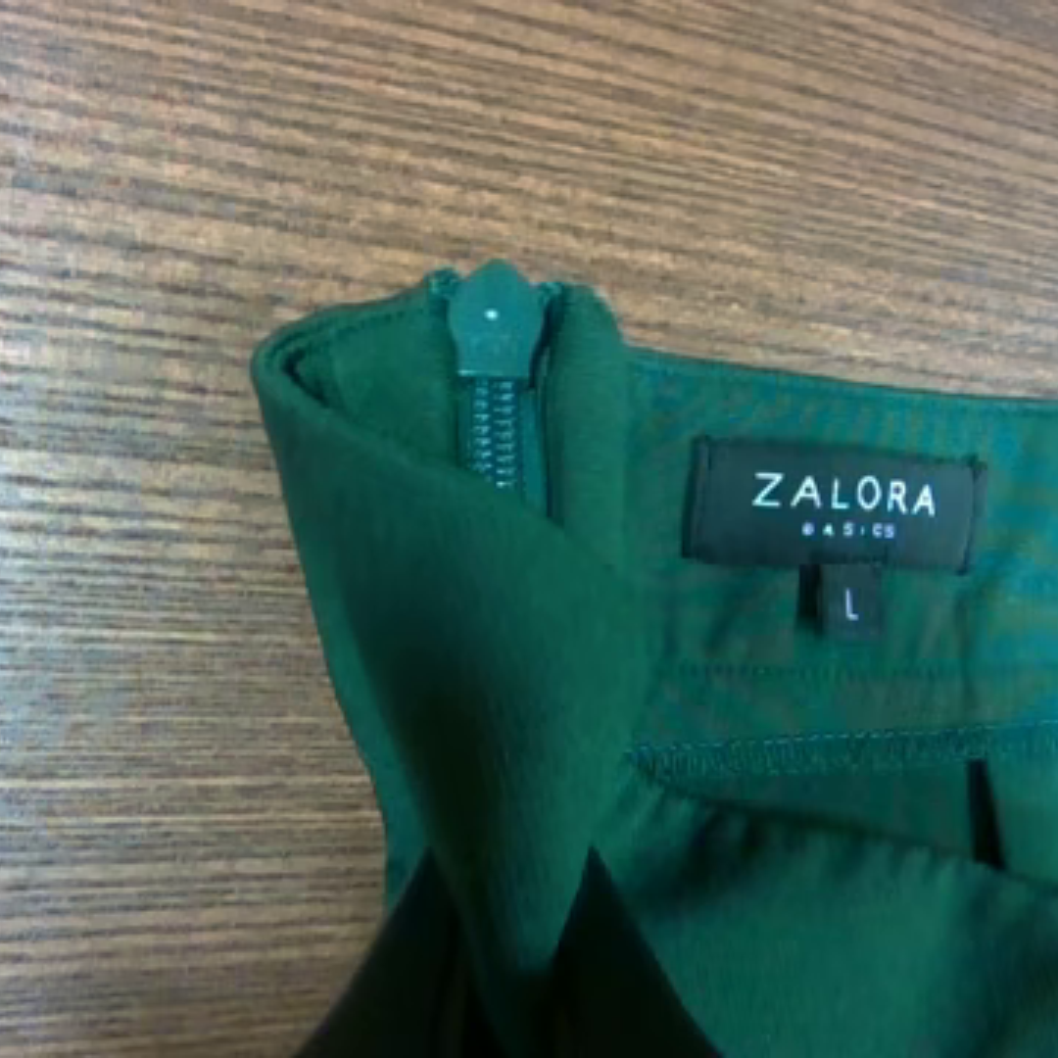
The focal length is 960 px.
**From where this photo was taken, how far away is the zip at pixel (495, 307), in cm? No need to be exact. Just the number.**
11

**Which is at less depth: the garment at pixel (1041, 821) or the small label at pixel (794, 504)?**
small label

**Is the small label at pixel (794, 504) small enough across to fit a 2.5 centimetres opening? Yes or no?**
Yes

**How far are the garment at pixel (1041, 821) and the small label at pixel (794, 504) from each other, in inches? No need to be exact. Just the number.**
3

